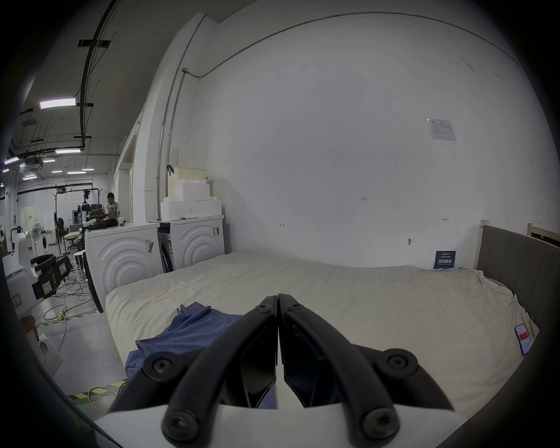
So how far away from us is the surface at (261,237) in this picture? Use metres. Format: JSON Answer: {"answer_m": 1.49}
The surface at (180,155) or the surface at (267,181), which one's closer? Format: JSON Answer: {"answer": "surface at (267,181)"}
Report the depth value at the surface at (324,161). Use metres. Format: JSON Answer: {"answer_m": 1.14}
